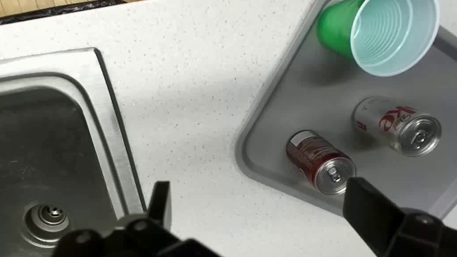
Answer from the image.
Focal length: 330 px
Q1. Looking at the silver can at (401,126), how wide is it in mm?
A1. 54 millimeters.

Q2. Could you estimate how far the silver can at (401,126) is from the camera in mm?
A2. 394 millimeters.

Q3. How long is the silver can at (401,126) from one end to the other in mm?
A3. 118 millimeters.

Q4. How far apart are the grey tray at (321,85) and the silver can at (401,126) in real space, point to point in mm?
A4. 120 millimeters.

